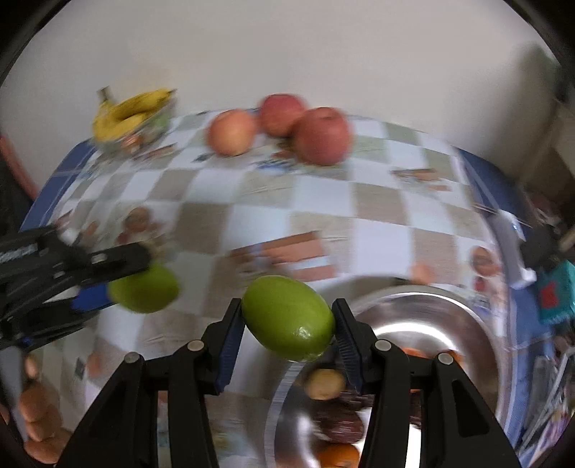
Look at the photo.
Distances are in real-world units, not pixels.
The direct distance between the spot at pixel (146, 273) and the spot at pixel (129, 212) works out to 20 centimeters.
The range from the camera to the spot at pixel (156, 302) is 12 centimeters.
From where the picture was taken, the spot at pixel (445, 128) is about 31 centimeters away.
